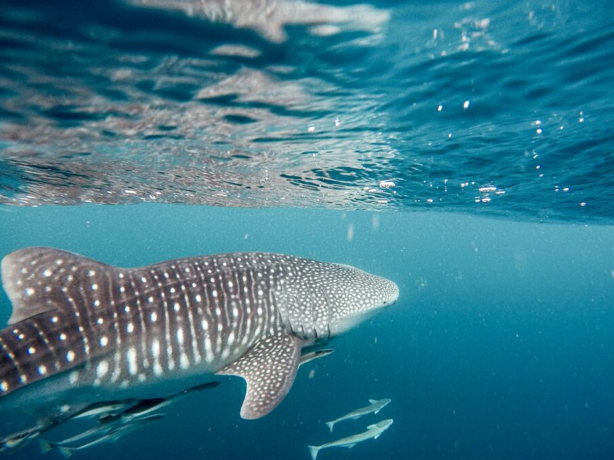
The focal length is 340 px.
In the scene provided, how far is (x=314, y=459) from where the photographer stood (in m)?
9.83

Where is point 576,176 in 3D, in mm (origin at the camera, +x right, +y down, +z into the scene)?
(10849, -2165, 13094)

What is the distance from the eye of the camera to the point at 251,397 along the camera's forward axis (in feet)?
16.3

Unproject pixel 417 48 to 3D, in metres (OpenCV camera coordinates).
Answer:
(2.00, -3.26, 6.01)

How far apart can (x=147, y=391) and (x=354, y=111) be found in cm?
758

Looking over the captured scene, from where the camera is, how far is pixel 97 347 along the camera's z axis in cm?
474

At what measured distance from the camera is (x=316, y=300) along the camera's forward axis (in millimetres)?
6694

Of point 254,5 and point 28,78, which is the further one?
point 28,78

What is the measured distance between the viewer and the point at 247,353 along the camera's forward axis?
19.5 ft

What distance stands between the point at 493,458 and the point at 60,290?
21.3m

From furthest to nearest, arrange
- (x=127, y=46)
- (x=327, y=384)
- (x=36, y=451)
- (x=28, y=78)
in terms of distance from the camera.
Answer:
(x=327, y=384) → (x=36, y=451) → (x=28, y=78) → (x=127, y=46)

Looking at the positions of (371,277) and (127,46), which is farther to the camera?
(371,277)

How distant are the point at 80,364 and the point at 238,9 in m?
5.49

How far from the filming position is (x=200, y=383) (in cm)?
611

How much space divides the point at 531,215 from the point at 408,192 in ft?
42.0

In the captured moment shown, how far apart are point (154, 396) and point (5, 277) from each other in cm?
277

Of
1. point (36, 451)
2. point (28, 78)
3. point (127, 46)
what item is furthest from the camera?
point (36, 451)

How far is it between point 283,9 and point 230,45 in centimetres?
148

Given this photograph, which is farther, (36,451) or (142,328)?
(36,451)

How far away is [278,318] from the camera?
6273 mm

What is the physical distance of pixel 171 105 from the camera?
29.3 feet

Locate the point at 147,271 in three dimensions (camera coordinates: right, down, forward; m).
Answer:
(-2.55, 0.67, 5.60)

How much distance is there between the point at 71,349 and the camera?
4.57 m
